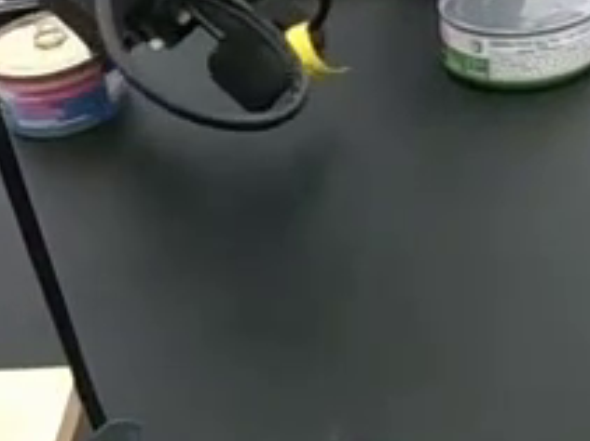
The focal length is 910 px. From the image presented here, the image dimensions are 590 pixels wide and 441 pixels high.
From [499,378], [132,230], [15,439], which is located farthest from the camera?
[132,230]

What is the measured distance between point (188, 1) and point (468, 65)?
0.530ft

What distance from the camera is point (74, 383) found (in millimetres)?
294

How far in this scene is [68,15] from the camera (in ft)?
1.320

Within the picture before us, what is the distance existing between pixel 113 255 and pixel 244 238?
0.210ft

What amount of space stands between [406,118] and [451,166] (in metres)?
0.052

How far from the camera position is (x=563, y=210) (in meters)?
0.416

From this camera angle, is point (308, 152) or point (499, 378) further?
point (308, 152)

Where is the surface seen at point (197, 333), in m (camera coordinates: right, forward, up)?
(-0.042, 0.378, -0.048)

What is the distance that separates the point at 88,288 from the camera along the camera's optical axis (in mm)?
413

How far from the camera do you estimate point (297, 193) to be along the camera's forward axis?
45.4 cm

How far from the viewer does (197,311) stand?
0.390 meters

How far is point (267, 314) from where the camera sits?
38.2 cm

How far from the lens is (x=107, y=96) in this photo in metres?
0.543

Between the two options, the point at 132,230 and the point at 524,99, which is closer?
the point at 132,230

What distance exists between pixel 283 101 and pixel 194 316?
12.5 cm

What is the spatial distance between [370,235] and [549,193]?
8.1cm

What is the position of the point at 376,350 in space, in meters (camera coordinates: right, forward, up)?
(0.030, 0.357, -0.051)

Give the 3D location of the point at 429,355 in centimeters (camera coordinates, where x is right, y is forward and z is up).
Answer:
(4.9, 35.1, -5.2)

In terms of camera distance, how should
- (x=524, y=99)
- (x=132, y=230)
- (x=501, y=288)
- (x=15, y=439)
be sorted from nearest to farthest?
(x=15, y=439) < (x=501, y=288) < (x=132, y=230) < (x=524, y=99)

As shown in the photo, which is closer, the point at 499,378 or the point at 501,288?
the point at 499,378

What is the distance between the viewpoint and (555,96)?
49.4 centimetres

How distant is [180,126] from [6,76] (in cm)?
10.8
